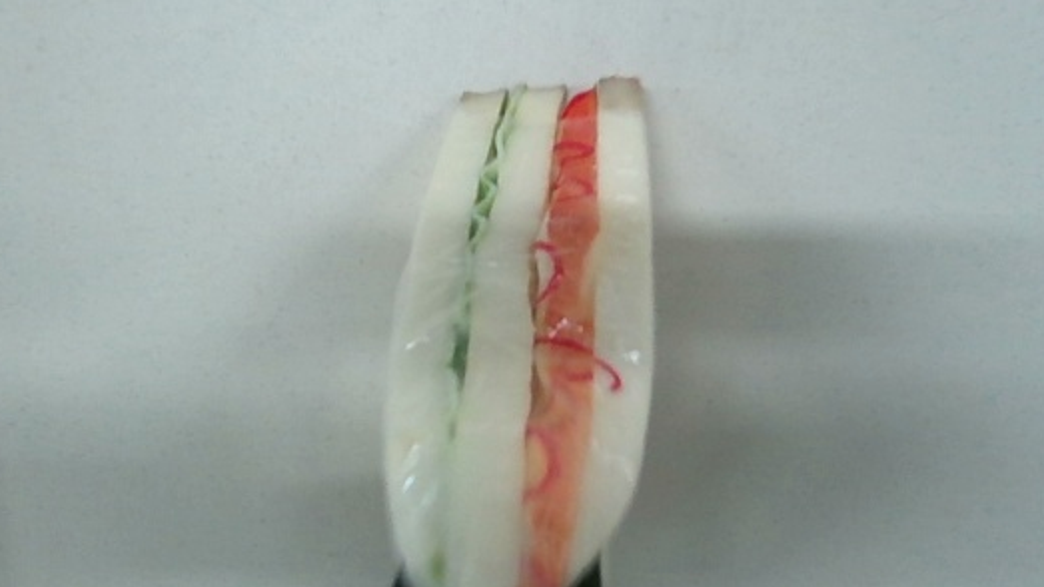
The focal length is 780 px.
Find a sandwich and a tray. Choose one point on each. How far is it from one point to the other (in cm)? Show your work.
Sandwich: pixel (522, 376), depth ≈ 13.1 cm
Tray: pixel (919, 236), depth ≈ 21.1 cm
Difference in the image plane ≈ 10.9 cm
Depth difference = 21.1 - 13.1 = 8.0 cm
Distance = √(difference in the image plane² + depth difference²) = √(10.9² + 8.0²) = 13.5 cm
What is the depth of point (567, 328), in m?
0.135
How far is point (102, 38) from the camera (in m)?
0.194
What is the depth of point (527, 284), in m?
0.140
